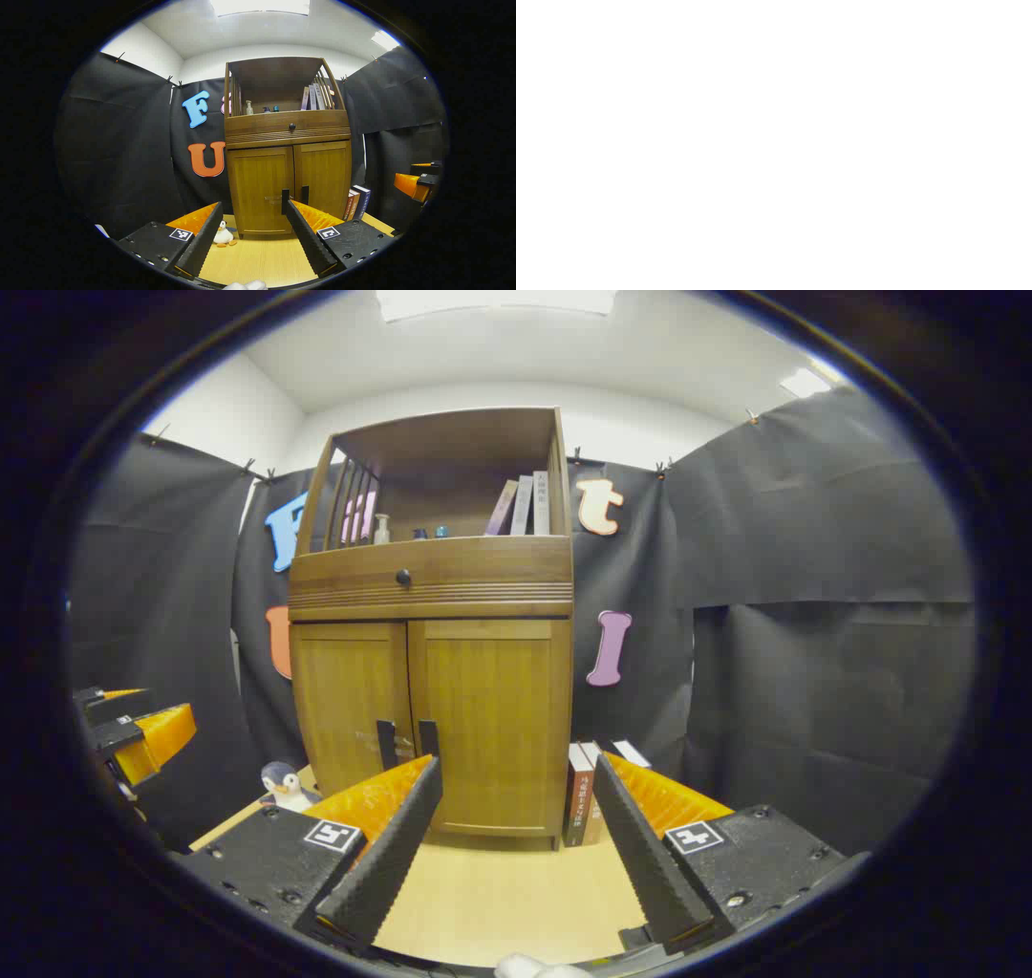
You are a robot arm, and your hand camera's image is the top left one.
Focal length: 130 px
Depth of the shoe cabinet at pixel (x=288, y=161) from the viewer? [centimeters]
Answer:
48.7 cm
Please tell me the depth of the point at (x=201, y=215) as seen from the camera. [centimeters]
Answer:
10.4 cm
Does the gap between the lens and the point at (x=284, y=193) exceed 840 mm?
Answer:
no
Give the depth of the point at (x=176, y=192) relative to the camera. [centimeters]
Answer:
79.6 cm
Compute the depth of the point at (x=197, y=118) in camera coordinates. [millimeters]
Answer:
924 mm
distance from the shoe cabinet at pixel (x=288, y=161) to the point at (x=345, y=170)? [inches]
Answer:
10.8 in
